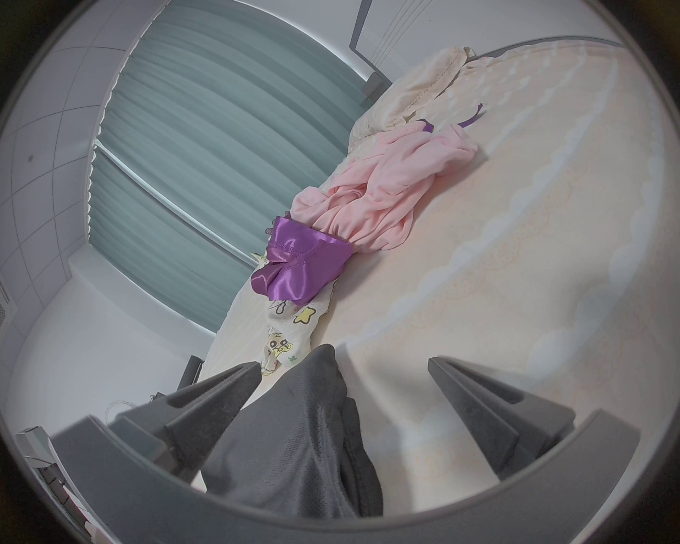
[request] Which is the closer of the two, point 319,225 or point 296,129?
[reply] point 319,225
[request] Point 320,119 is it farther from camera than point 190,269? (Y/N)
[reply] N
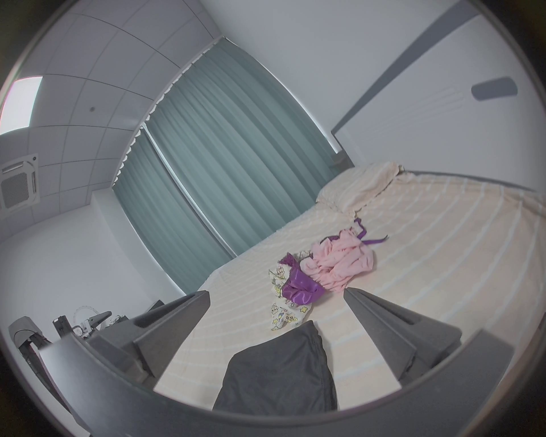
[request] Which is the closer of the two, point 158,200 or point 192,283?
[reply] point 158,200
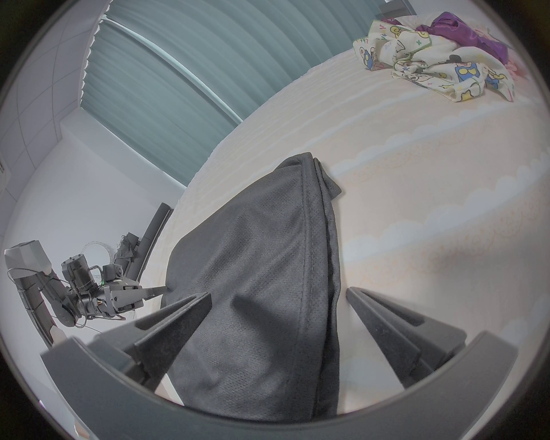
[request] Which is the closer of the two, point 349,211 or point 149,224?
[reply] point 349,211
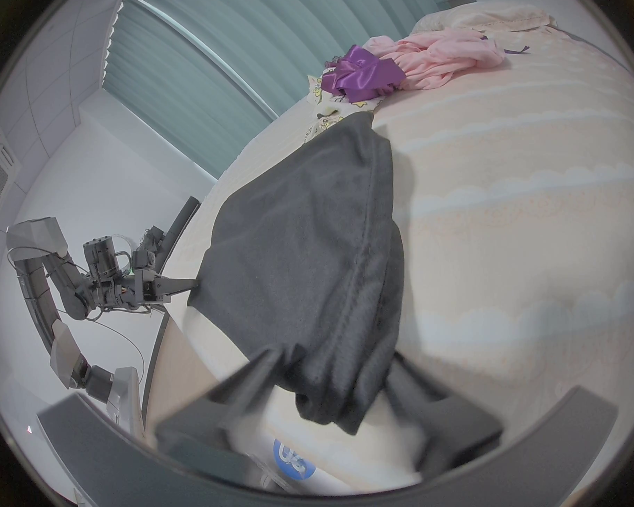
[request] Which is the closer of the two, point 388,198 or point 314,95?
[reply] point 388,198
